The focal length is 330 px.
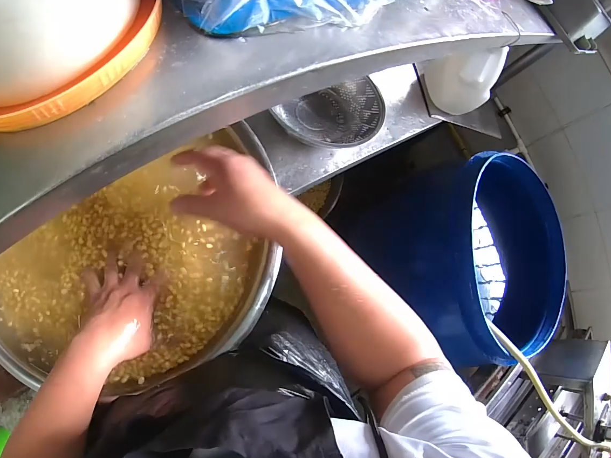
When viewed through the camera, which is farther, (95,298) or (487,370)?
(487,370)

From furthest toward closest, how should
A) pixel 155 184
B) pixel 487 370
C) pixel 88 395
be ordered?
pixel 487 370 > pixel 155 184 > pixel 88 395

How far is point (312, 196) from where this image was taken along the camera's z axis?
48.19 inches

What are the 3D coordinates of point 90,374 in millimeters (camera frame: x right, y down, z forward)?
(-232, 161, 284)

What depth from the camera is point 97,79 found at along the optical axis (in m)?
0.122

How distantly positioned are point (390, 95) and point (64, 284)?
0.819 meters

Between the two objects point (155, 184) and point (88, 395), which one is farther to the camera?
point (155, 184)

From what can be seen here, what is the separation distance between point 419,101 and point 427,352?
2.270ft

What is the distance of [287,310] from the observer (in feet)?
2.060

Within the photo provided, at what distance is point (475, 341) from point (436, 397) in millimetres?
464

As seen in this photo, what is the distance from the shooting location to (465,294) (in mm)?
603

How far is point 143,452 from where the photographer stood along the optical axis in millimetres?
154

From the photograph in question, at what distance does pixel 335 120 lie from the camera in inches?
27.78

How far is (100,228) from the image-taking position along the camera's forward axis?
39.7cm

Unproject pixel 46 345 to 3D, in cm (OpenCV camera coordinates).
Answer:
(-36.0, 16.1, 34.2)

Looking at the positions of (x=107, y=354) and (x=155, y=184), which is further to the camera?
(x=155, y=184)

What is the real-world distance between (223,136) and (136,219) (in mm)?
177

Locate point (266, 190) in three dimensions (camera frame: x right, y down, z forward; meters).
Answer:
(-0.039, -0.040, 0.340)

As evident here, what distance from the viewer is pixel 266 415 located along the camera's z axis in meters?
0.218

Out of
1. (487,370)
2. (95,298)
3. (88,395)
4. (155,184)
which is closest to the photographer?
(88,395)

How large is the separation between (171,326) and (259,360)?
5.11 inches

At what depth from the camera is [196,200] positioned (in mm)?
333

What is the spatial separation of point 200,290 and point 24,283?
0.273 metres
